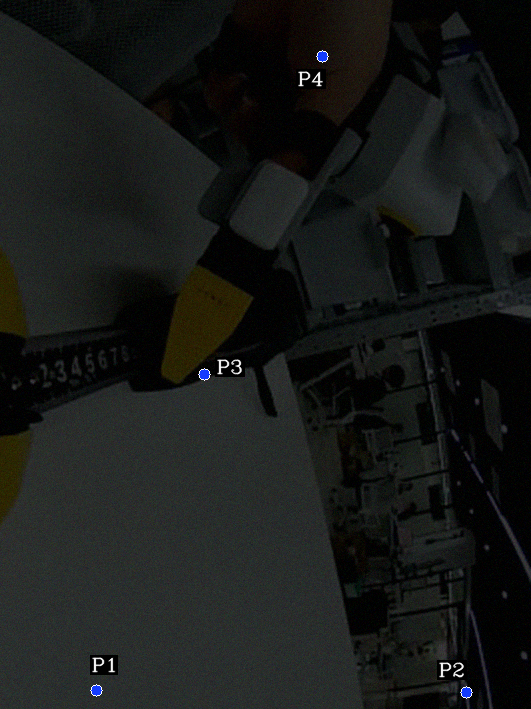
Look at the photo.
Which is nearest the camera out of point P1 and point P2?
Point P1
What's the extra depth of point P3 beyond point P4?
5.2cm
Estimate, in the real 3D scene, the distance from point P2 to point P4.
770.5cm
